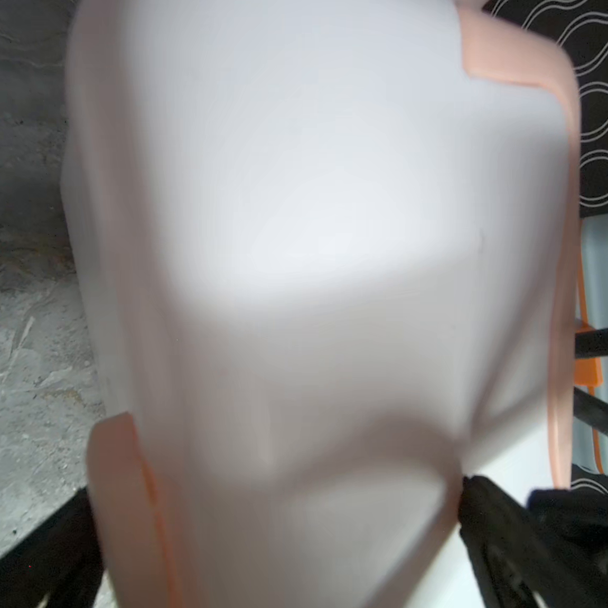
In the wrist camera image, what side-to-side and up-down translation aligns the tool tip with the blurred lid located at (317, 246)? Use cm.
Right by 0.4 cm; up by 6.9 cm.
